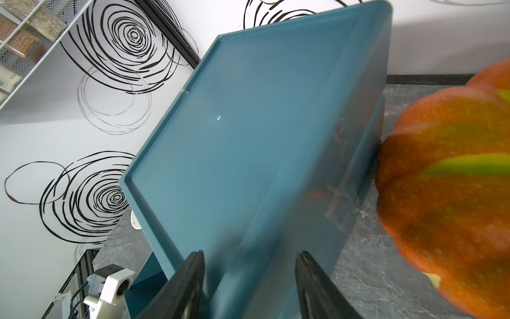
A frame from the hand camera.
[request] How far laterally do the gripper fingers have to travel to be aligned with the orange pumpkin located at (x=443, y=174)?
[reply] Right 150 mm.
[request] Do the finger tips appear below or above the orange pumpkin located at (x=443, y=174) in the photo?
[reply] Below.
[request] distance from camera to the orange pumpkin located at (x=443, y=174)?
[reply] 138 mm.
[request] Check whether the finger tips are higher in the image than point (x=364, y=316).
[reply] Yes.
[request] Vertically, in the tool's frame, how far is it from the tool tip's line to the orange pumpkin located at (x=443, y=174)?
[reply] Up 16 mm.
